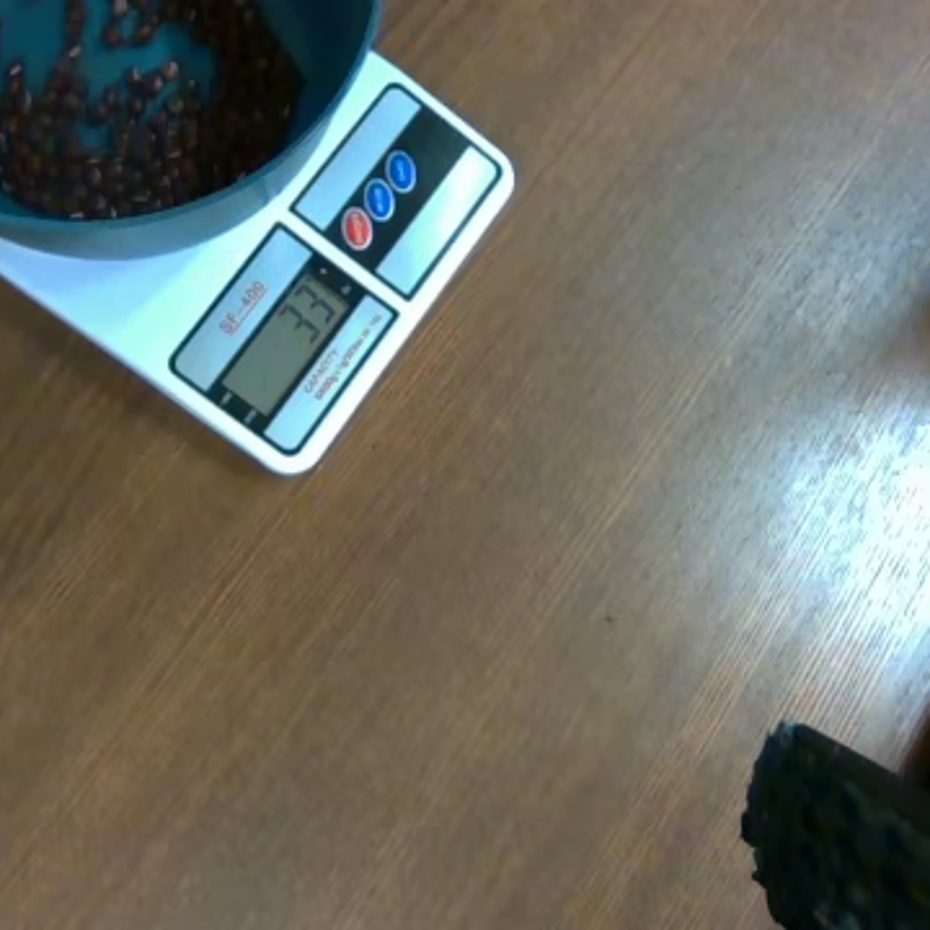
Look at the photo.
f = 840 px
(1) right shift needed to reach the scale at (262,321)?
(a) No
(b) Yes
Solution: (a)
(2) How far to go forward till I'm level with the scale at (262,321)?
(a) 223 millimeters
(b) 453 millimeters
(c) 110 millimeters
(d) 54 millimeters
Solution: (a)
